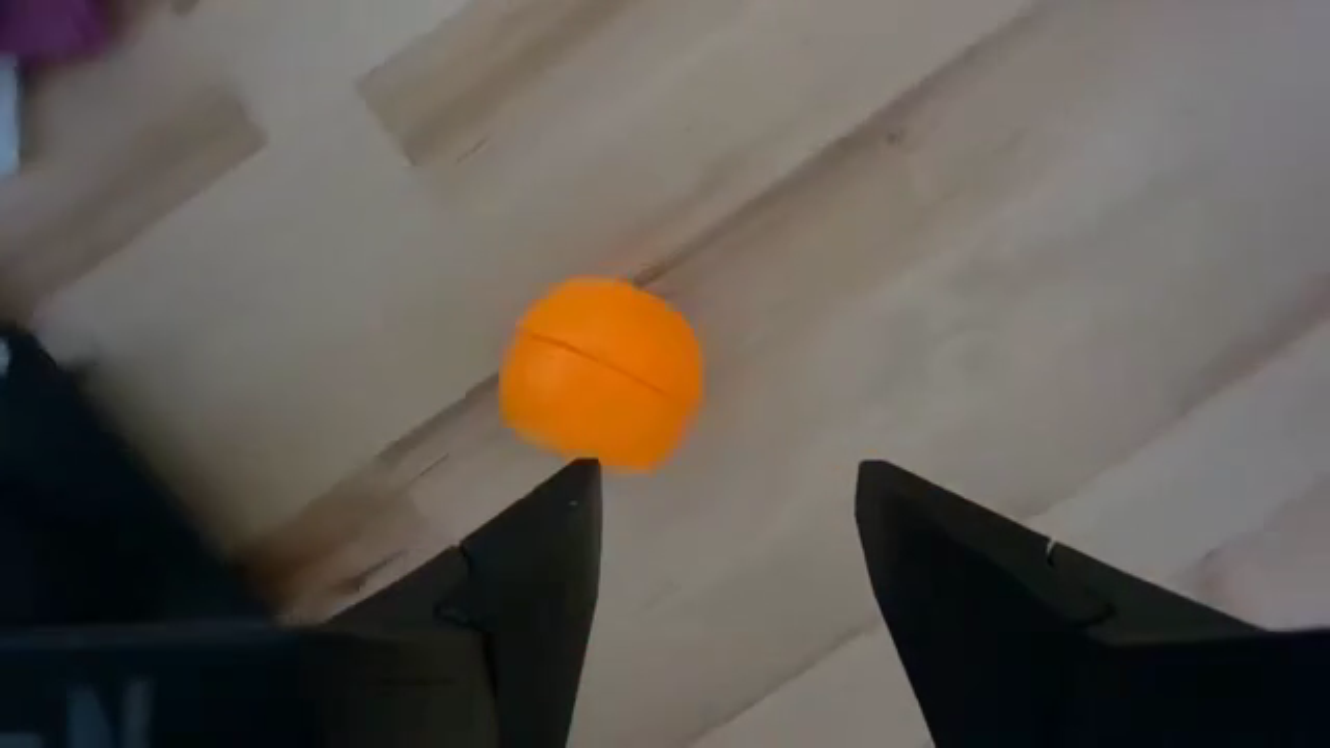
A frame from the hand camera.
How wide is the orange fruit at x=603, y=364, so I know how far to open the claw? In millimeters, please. 50mm
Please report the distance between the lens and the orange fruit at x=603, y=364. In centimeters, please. 16.4cm
